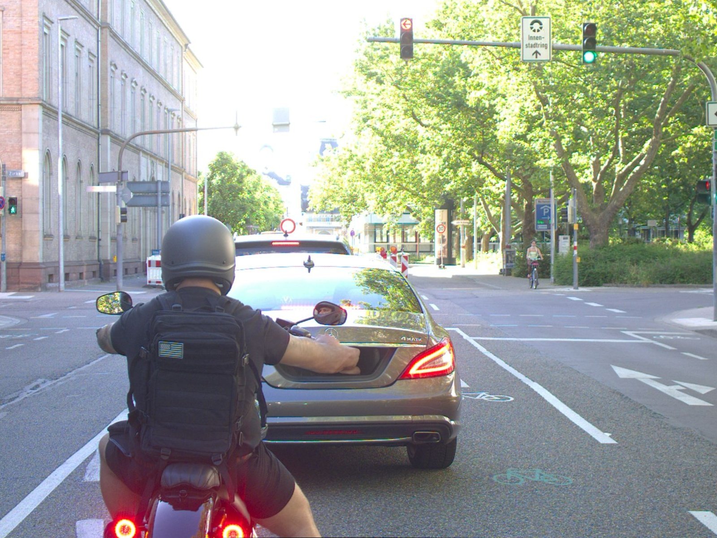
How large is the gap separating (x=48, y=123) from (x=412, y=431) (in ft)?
133

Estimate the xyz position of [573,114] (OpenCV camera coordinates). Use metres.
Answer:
(8.19, -5.84, 58.62)

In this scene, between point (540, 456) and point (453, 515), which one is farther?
point (540, 456)

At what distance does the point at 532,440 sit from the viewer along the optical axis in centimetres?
1196

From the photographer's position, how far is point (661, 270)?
175ft

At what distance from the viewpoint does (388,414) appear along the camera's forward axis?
29.9ft

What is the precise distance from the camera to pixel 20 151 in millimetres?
48216

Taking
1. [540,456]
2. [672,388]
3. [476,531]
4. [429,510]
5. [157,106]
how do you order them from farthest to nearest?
[157,106] → [672,388] → [540,456] → [429,510] → [476,531]

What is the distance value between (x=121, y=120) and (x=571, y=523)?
5365 cm

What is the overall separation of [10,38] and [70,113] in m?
3.57

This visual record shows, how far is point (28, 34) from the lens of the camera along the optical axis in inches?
1895

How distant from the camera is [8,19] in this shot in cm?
4826

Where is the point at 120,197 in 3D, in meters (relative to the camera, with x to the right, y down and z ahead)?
(-9.43, -2.81, 60.63)

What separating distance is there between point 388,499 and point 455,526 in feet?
3.10

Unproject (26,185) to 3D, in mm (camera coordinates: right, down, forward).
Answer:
(-10452, -2598, 48233)

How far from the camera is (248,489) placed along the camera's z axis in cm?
507

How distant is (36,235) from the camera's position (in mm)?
48229

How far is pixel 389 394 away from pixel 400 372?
150 millimetres

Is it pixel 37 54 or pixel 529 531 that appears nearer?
pixel 529 531

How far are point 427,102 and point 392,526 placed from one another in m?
67.4

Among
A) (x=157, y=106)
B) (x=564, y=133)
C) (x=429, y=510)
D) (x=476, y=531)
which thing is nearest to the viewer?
(x=476, y=531)

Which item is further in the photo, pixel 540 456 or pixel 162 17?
pixel 162 17

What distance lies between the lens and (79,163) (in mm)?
53552
